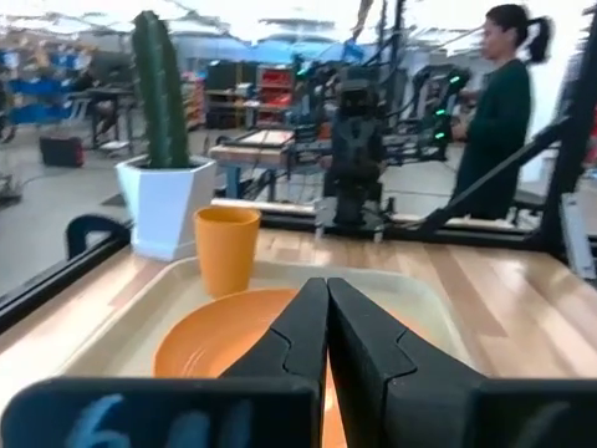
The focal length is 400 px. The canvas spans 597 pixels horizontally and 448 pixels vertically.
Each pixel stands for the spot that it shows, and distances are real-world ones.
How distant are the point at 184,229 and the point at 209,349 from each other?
25.5cm

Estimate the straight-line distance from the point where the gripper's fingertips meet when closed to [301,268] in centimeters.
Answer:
45.6

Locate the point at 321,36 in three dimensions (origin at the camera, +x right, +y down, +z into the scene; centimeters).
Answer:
(26.9, -221.6, 477.4)

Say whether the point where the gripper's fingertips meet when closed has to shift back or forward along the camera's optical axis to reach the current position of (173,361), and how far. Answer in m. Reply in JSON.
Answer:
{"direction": "forward", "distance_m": 0.241}

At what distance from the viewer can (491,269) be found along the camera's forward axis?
2.120 feet

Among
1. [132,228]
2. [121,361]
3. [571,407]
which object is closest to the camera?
[571,407]

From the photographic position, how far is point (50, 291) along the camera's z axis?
48.7cm

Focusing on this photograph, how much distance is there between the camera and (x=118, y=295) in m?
0.500

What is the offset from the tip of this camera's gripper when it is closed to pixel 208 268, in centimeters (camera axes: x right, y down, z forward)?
(-11.9, 3.4, 38.0)

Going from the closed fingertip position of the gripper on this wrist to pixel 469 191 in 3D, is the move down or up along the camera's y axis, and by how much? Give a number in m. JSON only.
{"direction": "up", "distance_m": 0.079}

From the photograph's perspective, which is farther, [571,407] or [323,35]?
[323,35]

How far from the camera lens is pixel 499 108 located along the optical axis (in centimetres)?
168.6

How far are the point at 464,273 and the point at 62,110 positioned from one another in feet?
18.173

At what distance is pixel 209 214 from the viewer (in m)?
0.512

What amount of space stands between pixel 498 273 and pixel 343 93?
36.8 centimetres

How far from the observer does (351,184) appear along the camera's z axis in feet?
2.438

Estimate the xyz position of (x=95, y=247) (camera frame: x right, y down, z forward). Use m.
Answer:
(-0.311, 0.035, 0.607)

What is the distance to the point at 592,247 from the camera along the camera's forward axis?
0.725 metres

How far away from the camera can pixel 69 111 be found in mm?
5041

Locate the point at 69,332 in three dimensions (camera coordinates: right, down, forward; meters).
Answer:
(-0.243, 0.115, 0.419)

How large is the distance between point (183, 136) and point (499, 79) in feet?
5.159

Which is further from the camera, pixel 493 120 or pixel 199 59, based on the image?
pixel 199 59

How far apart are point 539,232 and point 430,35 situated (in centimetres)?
419.2

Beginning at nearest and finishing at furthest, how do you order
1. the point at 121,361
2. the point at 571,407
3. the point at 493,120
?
the point at 571,407 < the point at 121,361 < the point at 493,120

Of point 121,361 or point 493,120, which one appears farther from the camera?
point 493,120

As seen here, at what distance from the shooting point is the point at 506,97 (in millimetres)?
1679

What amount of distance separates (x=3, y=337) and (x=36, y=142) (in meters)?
5.754
